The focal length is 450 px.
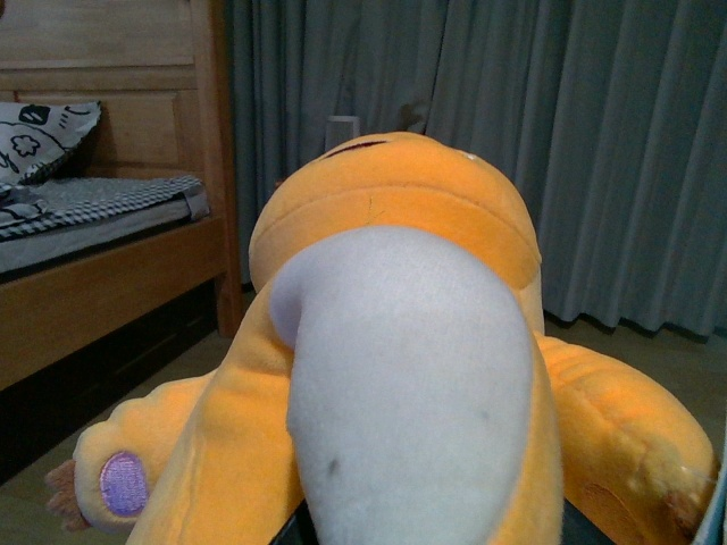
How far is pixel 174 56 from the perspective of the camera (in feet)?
3.387

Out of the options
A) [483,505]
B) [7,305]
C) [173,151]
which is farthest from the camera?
[173,151]

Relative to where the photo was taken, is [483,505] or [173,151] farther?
[173,151]

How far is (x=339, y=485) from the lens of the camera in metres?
0.078

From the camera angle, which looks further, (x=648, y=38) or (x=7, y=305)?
(x=648, y=38)

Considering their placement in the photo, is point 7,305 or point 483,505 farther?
point 7,305

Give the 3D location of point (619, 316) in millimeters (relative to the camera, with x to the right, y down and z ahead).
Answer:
(828, 125, 1454)

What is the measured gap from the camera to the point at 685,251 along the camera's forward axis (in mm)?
1333

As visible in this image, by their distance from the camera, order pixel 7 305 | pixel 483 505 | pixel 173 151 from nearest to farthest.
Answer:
pixel 483 505 < pixel 7 305 < pixel 173 151

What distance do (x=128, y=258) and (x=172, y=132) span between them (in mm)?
374

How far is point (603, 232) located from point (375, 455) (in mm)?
1530

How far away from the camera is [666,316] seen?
140.3cm

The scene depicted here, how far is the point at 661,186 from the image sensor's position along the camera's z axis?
129.9 centimetres

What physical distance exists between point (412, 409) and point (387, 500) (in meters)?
0.015

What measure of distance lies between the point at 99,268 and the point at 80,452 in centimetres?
83.6

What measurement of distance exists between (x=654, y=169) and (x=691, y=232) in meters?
0.215

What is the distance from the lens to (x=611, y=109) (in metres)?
1.288

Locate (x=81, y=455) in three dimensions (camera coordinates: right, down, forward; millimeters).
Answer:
(-87, 55, 137)

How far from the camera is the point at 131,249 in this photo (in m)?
0.900

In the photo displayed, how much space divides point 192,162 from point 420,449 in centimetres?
116.6

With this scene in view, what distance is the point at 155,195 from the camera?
0.963m

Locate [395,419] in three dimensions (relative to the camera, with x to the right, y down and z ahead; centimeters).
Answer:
(0.5, 2.4, 7.7)

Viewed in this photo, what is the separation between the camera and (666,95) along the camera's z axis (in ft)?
4.026
